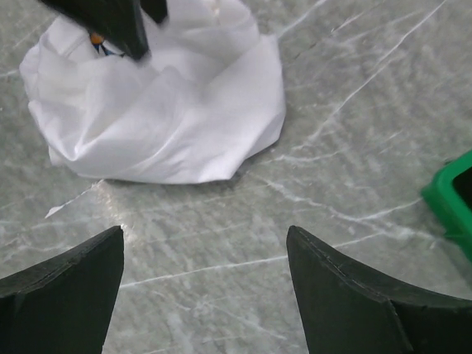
Question: How far away does the green tray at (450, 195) sit from the point where this was shot (centimeters)? A rough figure will do. Answer in a sentence.
Answer: Seen from the camera, the green tray lies at a depth of 28 centimeters.

Question: left/right distance from the fingertips to the green tray
Give it in centimeters. A rough figure will do. Answer in a sentence.
Answer: Centering the tool tip on the green tray calls for a sideways translation of 21 centimeters to the right.

